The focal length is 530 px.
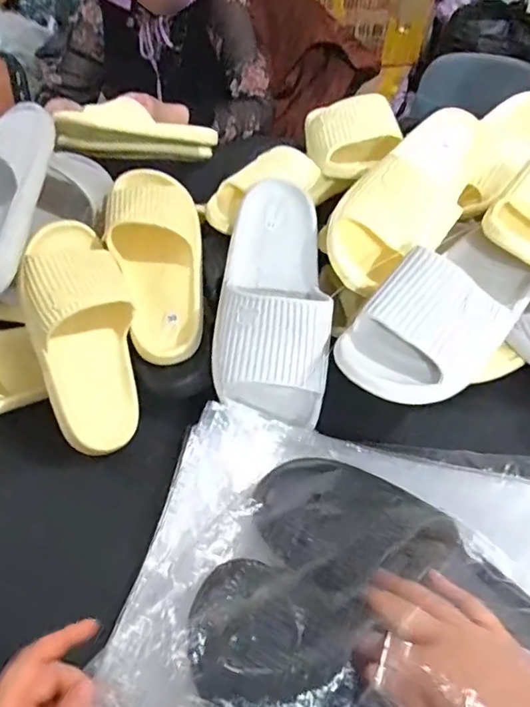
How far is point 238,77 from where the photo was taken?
1056 millimetres

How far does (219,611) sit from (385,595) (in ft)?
0.368

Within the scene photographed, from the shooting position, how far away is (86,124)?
0.778 m

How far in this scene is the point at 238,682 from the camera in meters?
0.314

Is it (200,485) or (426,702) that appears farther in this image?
(200,485)

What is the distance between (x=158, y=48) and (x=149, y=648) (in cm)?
114.6

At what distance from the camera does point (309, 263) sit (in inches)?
22.08

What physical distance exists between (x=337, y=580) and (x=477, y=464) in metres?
0.223

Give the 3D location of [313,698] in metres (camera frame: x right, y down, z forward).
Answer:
(0.027, 0.191, 0.292)

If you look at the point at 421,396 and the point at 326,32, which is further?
the point at 326,32

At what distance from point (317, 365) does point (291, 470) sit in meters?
0.105

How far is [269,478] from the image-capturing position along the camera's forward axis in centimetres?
45.8

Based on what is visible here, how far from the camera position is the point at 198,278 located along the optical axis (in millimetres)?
581

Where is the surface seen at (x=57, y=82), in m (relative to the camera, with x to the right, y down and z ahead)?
(-0.439, -0.573, 1.121)

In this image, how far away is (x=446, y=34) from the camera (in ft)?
6.628

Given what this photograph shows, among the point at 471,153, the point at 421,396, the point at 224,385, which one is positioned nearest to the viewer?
the point at 421,396

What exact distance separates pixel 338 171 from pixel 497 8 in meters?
1.957

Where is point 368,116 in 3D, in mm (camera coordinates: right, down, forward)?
(125, -286, 638)

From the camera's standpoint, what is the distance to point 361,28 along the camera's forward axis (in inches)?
82.65

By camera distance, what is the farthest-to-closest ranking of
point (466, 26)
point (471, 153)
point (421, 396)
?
point (466, 26), point (471, 153), point (421, 396)

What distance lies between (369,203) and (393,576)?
1.140 feet

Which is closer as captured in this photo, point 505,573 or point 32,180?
point 505,573

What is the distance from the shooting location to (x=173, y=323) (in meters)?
0.573
